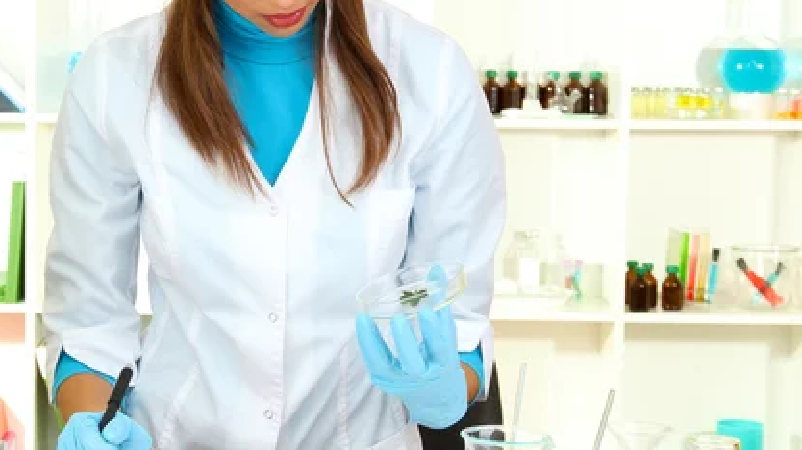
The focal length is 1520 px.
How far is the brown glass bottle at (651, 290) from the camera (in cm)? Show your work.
Edges: (648, 264), (652, 311)
True size ~ 10.8 cm
Size in the image = sqrt((652 - 648)**2 + (311 - 264)**2) = 47 px
Distance = focal length * true size / size in the image = 1520 * 10.8 / 47 = 349.3 cm
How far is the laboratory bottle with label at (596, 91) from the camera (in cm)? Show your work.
Edges: (596, 71), (597, 116)
True size ~ 10.2 cm
Size in the image = sqrt((597 - 596)**2 + (116 - 71)**2) = 45 px
Distance = focal length * true size / size in the image = 1520 * 10.2 / 45 = 344.5 cm
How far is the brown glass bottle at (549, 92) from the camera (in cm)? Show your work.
Edges: (548, 72), (547, 109)
True size ~ 8.6 cm
Size in the image = sqrt((548 - 547)**2 + (109 - 72)**2) = 37 px
Distance = focal length * true size / size in the image = 1520 * 8.6 / 37 = 353.3 cm
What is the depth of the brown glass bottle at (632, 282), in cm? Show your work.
Edges: (633, 259), (633, 311)
True size ~ 11.7 cm
Size in the image = 311 - 259 = 52 px
Distance = focal length * true size / size in the image = 1520 * 11.7 / 52 = 342.0 cm
